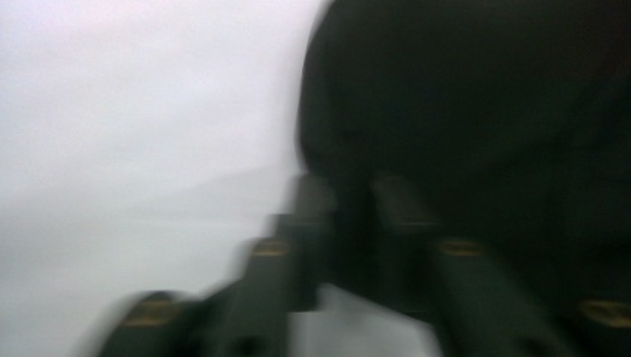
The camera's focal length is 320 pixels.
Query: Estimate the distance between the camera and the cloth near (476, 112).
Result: 4.7 inches.
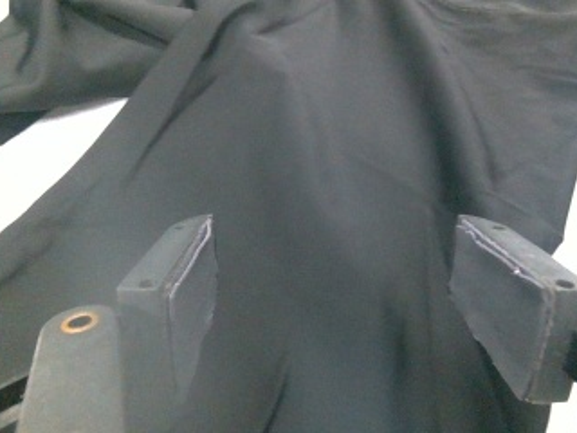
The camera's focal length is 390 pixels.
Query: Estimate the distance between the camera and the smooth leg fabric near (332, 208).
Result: 6.4 inches.
